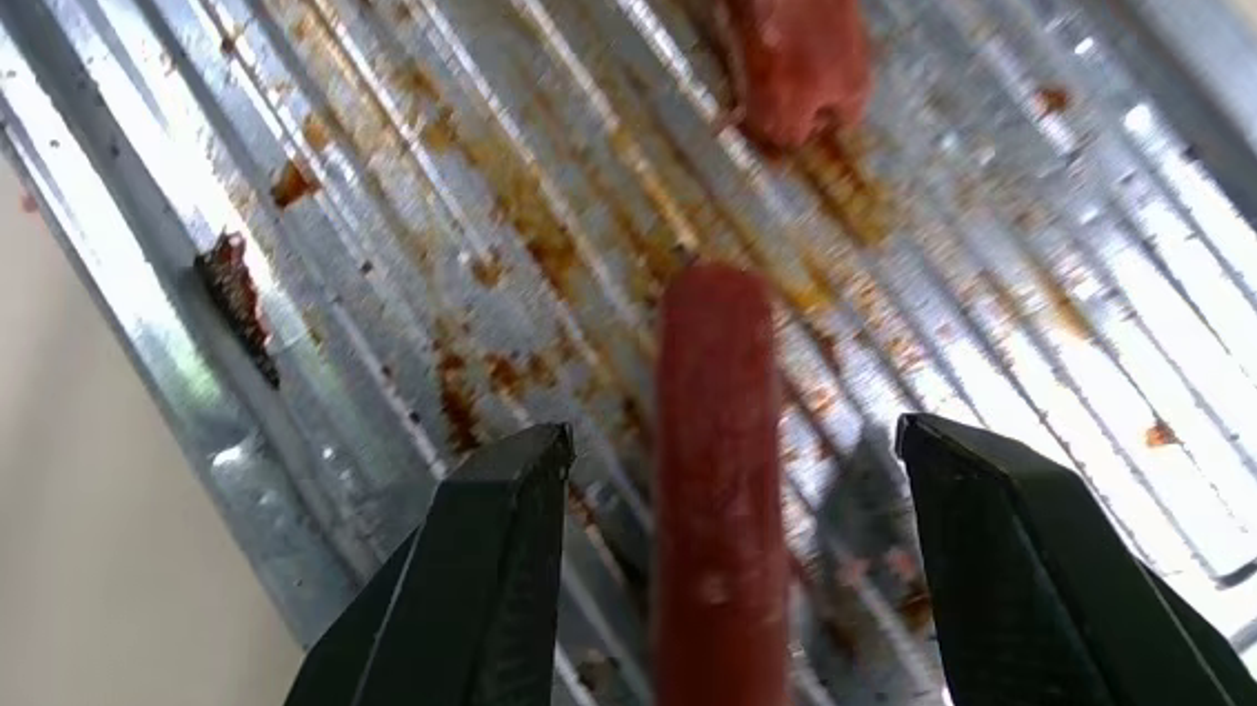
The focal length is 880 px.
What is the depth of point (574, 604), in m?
0.110
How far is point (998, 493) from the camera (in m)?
0.079
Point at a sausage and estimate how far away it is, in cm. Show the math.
Position in the image: (725, 487)
Opposite edges: (653, 587), (789, 582)
Apparent size = sqrt((789 - 653)^2 + (587 - 582)^2) = 136 px
Real size ≈ 1.6 cm
Depth = focal length * real size / apparent size = 880 * 1.6 / 136 = 10.4 cm
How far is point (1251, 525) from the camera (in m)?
0.115
